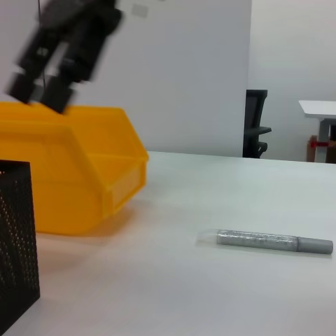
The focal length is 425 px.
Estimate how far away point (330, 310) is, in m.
0.327
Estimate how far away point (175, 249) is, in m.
0.423
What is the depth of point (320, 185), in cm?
63.0
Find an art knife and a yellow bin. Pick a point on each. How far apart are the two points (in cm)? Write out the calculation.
Art knife: at (273, 241), depth ≈ 42.5 cm
Yellow bin: at (50, 164), depth ≈ 42.1 cm
Gap across the image ≈ 23.4 cm
Depth gap = 42.5 − 42.1 = 0.4 cm
Straight-line distance = √(gap across the image² + depth gap²) = √(23.4² + 0.4²) = 23.4 cm
